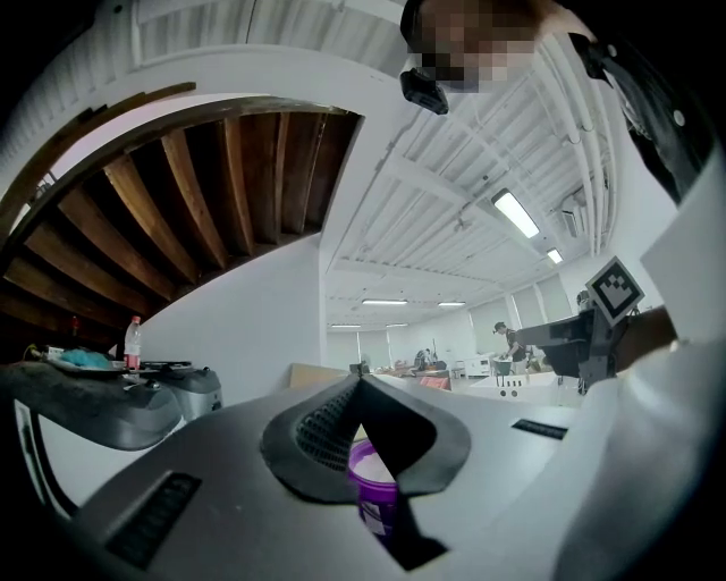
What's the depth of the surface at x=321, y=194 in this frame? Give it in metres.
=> 1.4 m
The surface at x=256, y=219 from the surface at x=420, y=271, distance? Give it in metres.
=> 2.9 m
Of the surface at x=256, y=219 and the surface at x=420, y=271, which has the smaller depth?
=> The surface at x=256, y=219
